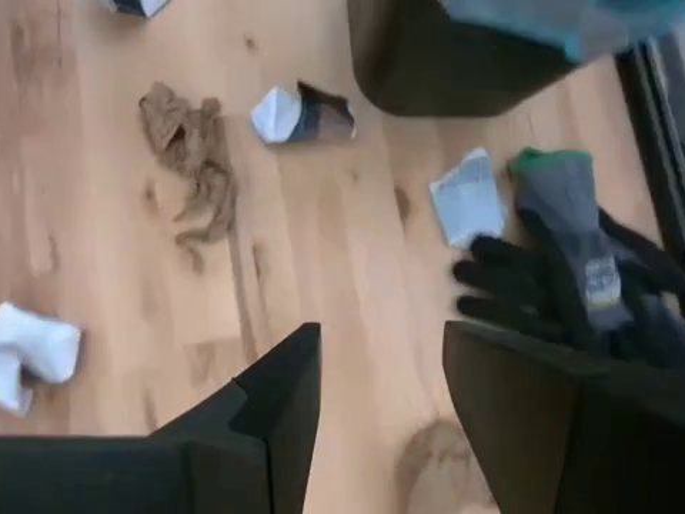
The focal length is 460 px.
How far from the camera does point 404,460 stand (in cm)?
33.5

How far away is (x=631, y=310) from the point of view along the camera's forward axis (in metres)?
0.362

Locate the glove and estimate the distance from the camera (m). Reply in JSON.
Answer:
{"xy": [580, 279], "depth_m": 0.347}

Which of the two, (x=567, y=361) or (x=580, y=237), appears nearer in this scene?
(x=567, y=361)

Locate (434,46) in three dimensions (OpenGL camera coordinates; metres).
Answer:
(0.056, 0.128, -0.281)

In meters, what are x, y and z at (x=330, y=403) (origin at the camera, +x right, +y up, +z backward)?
(-0.009, -0.106, -0.333)

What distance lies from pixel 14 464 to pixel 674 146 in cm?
48.9

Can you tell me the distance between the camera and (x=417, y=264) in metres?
0.360

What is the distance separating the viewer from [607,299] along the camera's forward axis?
13.91 inches

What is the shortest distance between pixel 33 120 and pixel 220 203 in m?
0.150

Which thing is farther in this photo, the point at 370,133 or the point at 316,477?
the point at 370,133

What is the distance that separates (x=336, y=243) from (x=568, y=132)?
0.227 meters

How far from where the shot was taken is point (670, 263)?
37.0 cm

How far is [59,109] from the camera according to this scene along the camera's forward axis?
33.8 centimetres

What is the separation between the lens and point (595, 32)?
0.632ft

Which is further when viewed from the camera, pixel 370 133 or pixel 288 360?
pixel 370 133

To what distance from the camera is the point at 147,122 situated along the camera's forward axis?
0.332m

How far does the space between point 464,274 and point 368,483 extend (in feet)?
0.551
